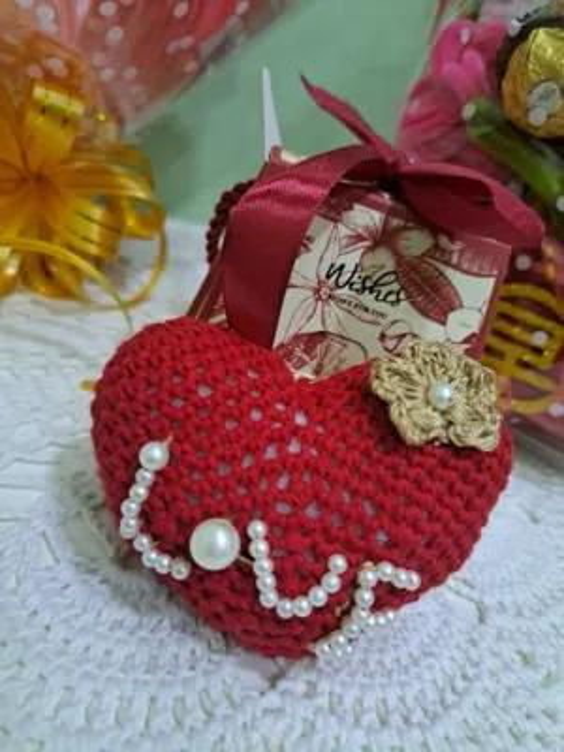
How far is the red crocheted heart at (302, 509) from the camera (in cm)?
16.6
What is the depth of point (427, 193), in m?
0.155
